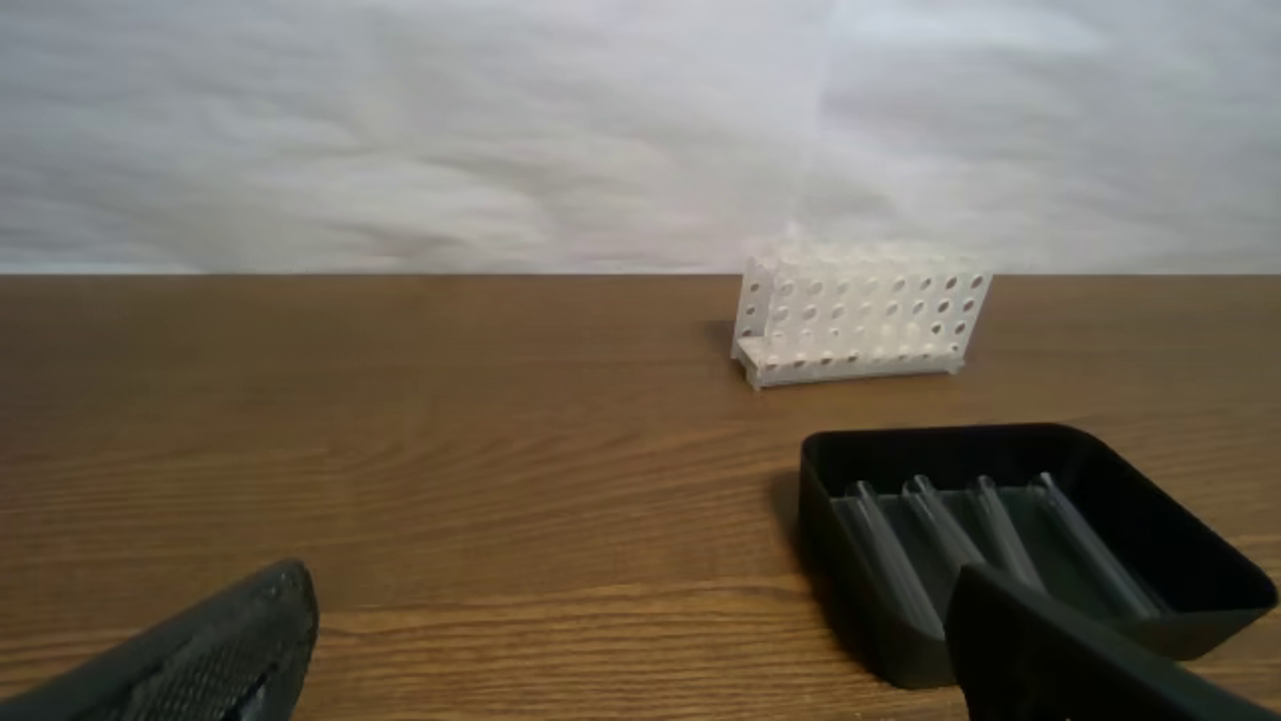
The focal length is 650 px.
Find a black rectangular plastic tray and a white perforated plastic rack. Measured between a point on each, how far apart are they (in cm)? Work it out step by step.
Black rectangular plastic tray: pixel (1211, 591), depth ≈ 30.5 cm
White perforated plastic rack: pixel (865, 311), depth ≈ 47.5 cm
Gap in the image plane ≈ 17.9 cm
Depth gap = 47.5 - 30.5 = 17.0 cm
Total distance = √(gap in the image plane² + depth gap²) = √(17.9² + 17.0²) = 24.7 cm
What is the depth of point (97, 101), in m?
0.51
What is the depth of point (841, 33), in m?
0.56
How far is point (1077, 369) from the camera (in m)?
0.54
